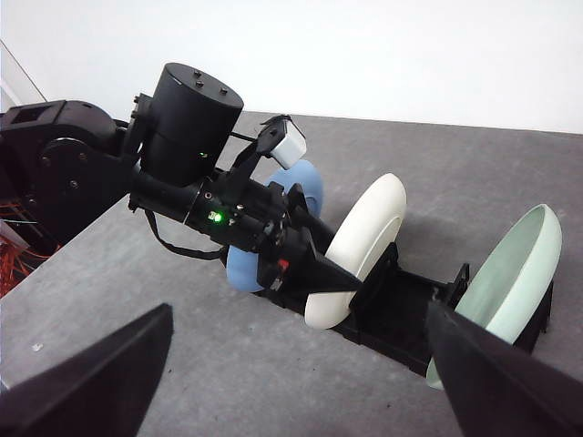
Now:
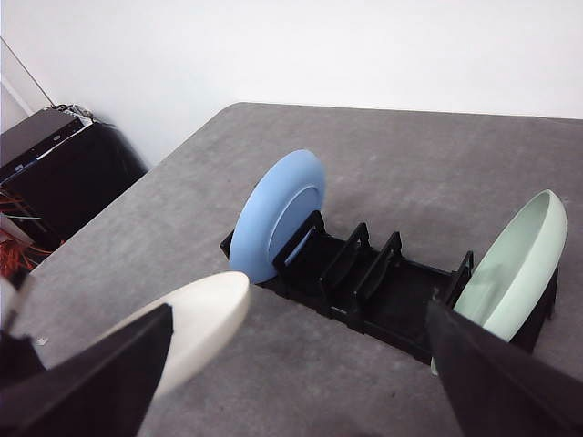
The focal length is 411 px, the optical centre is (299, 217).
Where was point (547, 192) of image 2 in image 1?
[543, 206]
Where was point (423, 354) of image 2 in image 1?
[418, 366]
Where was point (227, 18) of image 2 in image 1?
[228, 28]
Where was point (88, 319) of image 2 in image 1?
[83, 325]
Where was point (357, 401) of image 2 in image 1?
[352, 412]
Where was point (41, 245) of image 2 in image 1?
[37, 250]
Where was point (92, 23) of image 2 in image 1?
[94, 30]
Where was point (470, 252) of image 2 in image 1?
[466, 264]
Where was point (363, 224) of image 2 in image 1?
hidden
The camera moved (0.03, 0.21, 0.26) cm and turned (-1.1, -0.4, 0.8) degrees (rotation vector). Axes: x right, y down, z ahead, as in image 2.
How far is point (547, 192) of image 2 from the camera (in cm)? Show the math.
Match in image 1: (543, 206)
Lens distortion: small
Without the rotation = (543, 206) rotated by (1.1, 0.4, -0.8) degrees = (547, 195)
Disparity in y = 195 - 192 = 3 px, too small to triangulate
Depth ≈ 36.7 cm
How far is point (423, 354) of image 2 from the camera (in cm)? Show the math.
Match in image 1: (418, 366)
Lens distortion: small
Without the rotation = (418, 366) rotated by (1.1, 0.4, -0.8) degrees = (422, 356)
Disparity in y = 356 - 354 = 2 px, too small to triangulate
Depth ≈ 45.2 cm
